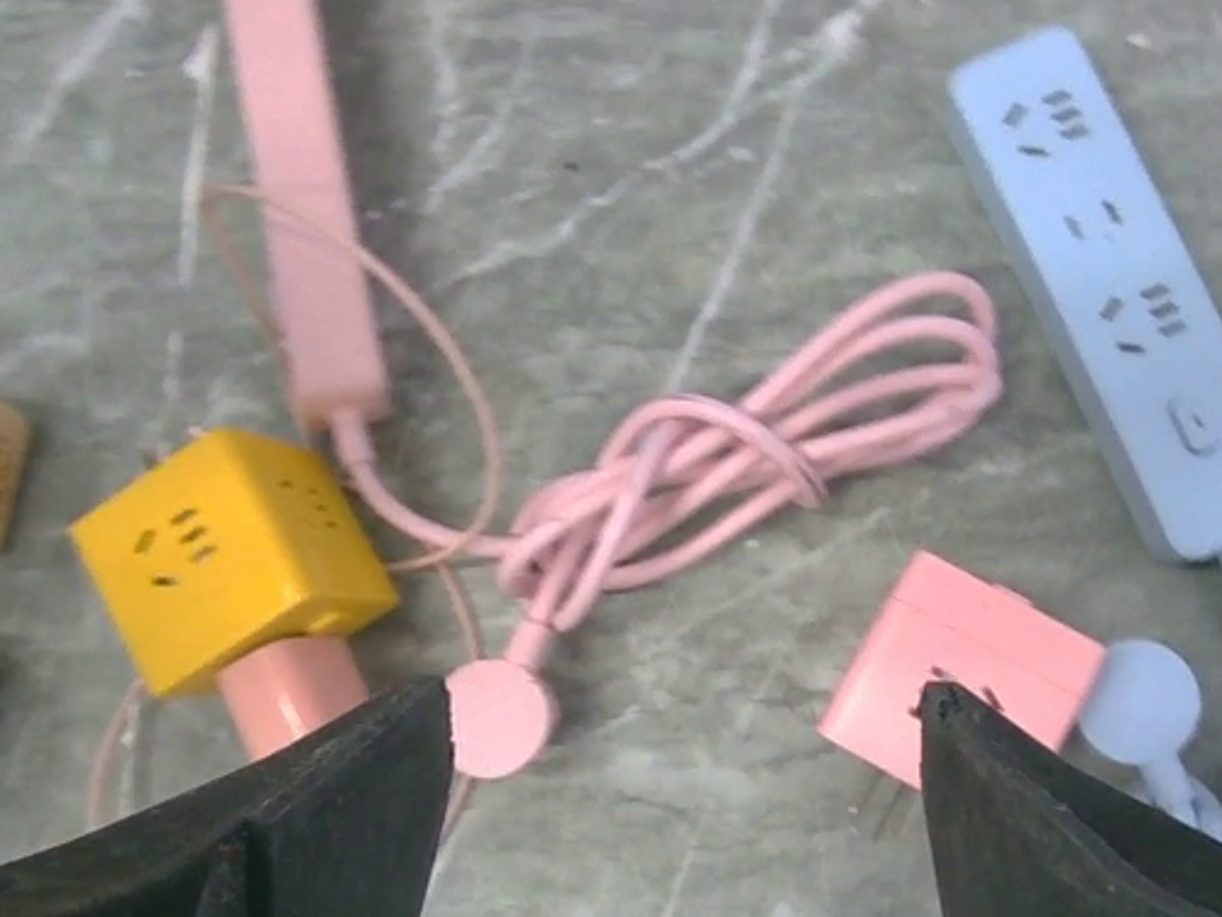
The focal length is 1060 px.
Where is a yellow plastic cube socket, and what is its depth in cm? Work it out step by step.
Location: (230, 558)
Opposite edges: (113, 615), (347, 498)
Span in the image = √((347 − 113)² + (615 − 498)²) = 262 px
Real span ≈ 7.6 cm
Distance from the camera = focal length × real span ÷ span in the image = 1060 × 7.6 ÷ 262 = 30.7 cm
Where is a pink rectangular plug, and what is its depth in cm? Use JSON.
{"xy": [964, 632], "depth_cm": 28.9}
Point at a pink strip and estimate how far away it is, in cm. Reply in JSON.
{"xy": [287, 106], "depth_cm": 33.6}
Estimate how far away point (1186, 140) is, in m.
0.358
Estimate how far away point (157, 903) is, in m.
0.072
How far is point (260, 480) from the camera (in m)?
0.308
